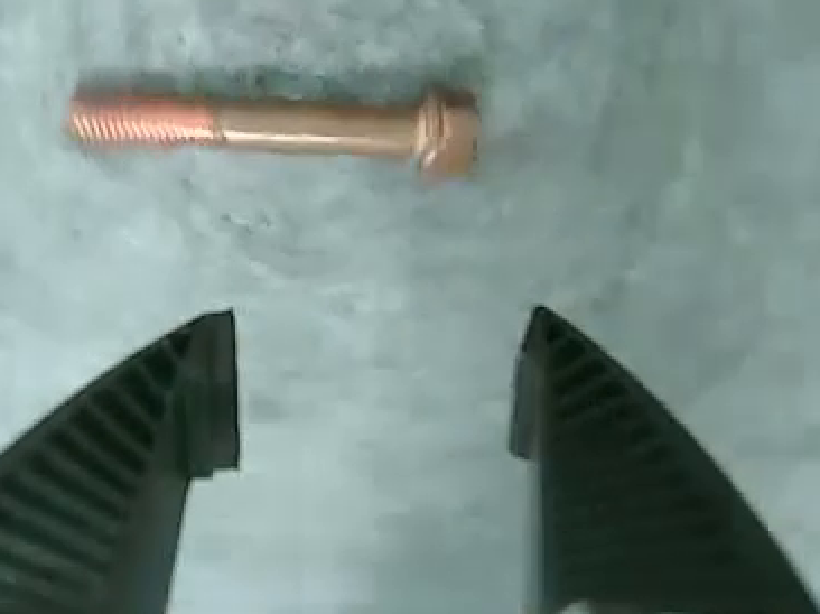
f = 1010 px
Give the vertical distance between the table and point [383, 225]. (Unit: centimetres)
0.0 cm
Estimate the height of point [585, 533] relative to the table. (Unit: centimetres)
10.7 cm
